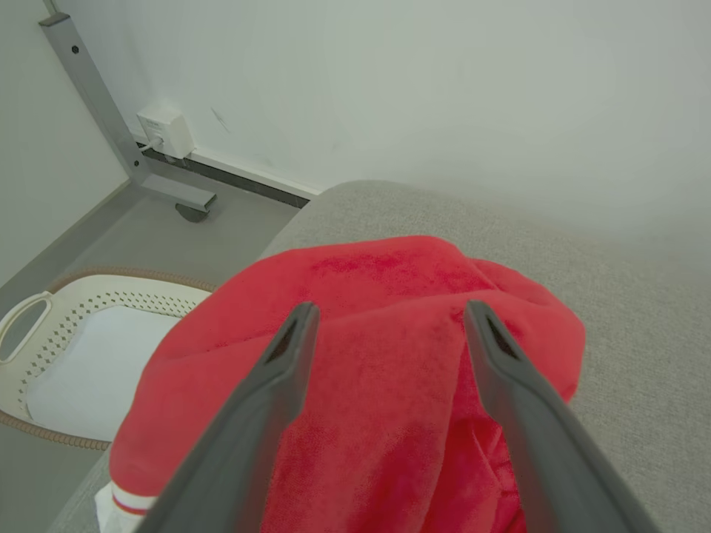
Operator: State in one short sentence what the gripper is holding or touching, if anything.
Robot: The gripper's fingers are open over a red cloth and don't clearly hold anything.
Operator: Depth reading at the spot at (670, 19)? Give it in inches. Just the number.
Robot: 13.2
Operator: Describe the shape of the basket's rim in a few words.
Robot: Rounded, with curved corners
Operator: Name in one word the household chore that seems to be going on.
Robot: Laundry
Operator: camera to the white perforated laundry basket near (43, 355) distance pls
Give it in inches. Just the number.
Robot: 22.0
